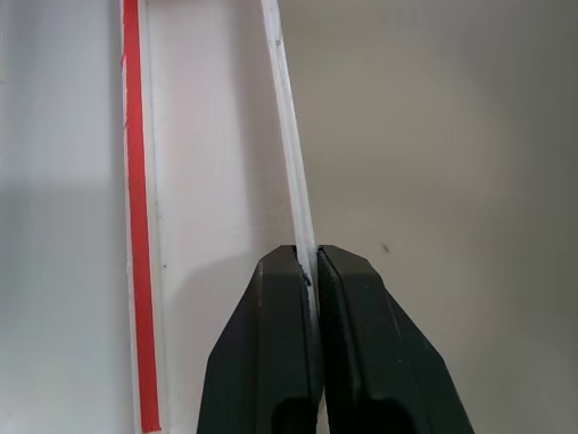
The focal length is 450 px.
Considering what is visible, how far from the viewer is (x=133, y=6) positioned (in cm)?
14.8

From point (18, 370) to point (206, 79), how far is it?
99 mm

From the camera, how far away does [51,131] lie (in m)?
0.13

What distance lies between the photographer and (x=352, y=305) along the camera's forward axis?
7.1cm

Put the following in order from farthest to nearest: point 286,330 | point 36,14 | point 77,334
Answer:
1. point 36,14
2. point 77,334
3. point 286,330

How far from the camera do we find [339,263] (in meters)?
0.08

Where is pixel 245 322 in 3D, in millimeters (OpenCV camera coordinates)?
(-7, 16, 69)

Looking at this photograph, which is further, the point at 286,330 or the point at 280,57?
the point at 280,57

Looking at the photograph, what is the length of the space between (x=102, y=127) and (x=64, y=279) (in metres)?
0.05

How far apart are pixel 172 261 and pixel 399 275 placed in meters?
0.06

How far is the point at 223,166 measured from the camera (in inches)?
5.12

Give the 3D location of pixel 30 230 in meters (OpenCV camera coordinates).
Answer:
(-0.074, 0.004, 0.125)

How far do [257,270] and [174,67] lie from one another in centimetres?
9.0

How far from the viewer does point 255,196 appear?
0.13 metres

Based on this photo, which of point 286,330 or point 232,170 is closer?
point 286,330

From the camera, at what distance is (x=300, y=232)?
0.332 feet

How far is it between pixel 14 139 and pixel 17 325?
0.06 meters

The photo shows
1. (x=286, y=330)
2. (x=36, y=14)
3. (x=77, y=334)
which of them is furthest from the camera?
(x=36, y=14)

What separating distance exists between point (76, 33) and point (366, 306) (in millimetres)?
133

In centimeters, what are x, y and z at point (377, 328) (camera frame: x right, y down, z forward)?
(1.3, 1.7, 6.7)

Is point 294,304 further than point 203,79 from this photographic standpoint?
No

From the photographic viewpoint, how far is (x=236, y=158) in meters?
0.13

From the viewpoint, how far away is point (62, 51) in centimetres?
14.3
